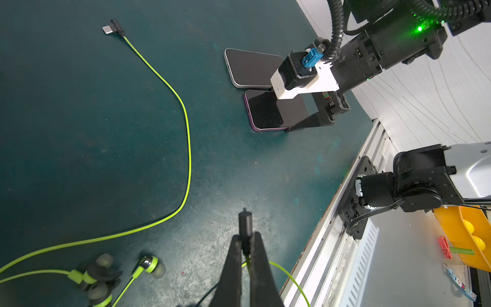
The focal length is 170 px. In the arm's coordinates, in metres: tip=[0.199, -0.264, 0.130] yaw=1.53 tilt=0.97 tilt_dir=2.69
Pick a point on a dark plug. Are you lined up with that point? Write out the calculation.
Dark plug: at (115, 28)
Spot straight below the gripper: (188, 234)
Error right in the picture ~ -0.118 m
Error up in the picture ~ 0.222 m
Picture right, in the arm's axes = (cos(yaw), sin(yaw)) = (cos(1.53), sin(1.53)) = (0.041, 0.999)
Picture up, in the arm's axes = (-sin(yaw), cos(yaw)) = (-0.999, 0.041)
Move = error right * picture right + error up * picture up = -0.118 * (0.041, 0.999) + 0.222 * (-0.999, 0.041) = (-0.227, -0.109) m
New position = tip + move = (0.199, -0.264) + (-0.227, -0.109) = (-0.028, -0.373) m
Distance to move = sqrt((-0.227)**2 + (-0.109)**2) = 0.252 m
Lined up (within 0.02 m)? 0.252 >= 0.02, so no
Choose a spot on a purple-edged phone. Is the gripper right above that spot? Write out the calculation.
Purple-edged phone: at (273, 113)
Spot straight below the gripper: (188, 234)
Error right in the picture ~ 0.132 m
Error up in the picture ~ 0.186 m
Picture right, in the arm's axes = (cos(yaw), sin(yaw)) = (cos(1.53), sin(1.53)) = (0.041, 0.999)
Picture up, in the arm's axes = (-sin(yaw), cos(yaw)) = (-0.999, 0.041)
Move = error right * picture right + error up * picture up = 0.132 * (0.041, 0.999) + 0.186 * (-0.999, 0.041) = (-0.180, 0.139) m
New position = tip + move = (0.199, -0.264) + (-0.180, 0.139) = (0.019, -0.125) m
Distance to move = sqrt((-0.180)**2 + 0.139**2) = 0.227 m
Lined up (within 0.02 m)? 0.227 >= 0.02, so no
